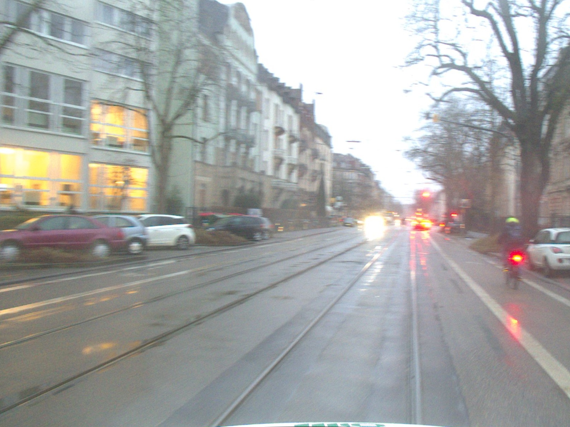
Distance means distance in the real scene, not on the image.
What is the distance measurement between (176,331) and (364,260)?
44.8 feet

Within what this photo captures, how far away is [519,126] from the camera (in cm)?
2446

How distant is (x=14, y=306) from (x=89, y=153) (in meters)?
23.1

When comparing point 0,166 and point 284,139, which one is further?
point 284,139

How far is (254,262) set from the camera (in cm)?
1856

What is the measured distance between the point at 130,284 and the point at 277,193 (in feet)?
197

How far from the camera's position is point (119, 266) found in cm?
1643

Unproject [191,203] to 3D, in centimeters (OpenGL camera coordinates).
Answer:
(-730, 74, -4535)

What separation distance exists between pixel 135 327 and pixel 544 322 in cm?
612

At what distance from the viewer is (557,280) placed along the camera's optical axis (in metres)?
16.0

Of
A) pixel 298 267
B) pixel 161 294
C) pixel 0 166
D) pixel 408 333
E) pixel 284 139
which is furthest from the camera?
pixel 284 139

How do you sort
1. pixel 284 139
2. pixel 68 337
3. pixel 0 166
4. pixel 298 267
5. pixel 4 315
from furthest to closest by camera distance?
pixel 284 139 → pixel 0 166 → pixel 298 267 → pixel 4 315 → pixel 68 337

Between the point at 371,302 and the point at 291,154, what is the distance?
229 feet

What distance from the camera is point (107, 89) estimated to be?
3626cm

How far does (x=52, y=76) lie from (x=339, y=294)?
23.6 m

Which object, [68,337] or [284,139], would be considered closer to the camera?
[68,337]

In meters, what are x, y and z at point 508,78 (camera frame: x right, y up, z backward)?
(9.12, 5.27, -23.05)

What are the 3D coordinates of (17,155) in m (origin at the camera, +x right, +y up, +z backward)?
(-12.85, 2.67, -28.27)

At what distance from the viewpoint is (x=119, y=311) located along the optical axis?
28.0ft

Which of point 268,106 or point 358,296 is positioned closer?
point 358,296

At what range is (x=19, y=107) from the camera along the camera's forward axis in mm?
28265

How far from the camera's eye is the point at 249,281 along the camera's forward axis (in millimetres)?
13090

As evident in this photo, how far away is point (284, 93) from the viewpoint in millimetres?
78007
